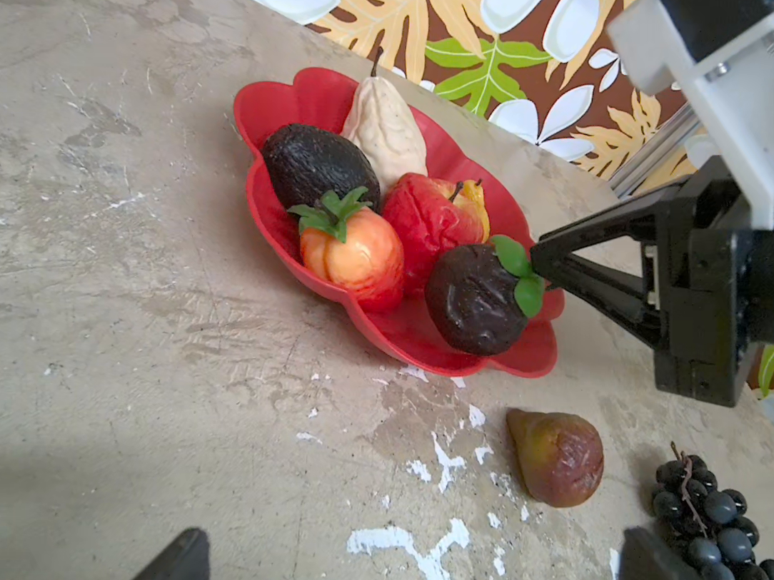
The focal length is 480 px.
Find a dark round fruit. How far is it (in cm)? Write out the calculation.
Position in the image: (474, 300)
Opposite edges: (456, 247), (492, 356)
Size in pixels = √((492 − 456)² + (356 − 247)²) = 115 px
True size ≈ 5.8 cm
Distance from the camera = focal length × true size / size in pixels = 480 × 5.8 / 115 = 24.2 cm
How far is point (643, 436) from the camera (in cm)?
41.7
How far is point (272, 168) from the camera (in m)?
0.276
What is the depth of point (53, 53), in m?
0.284
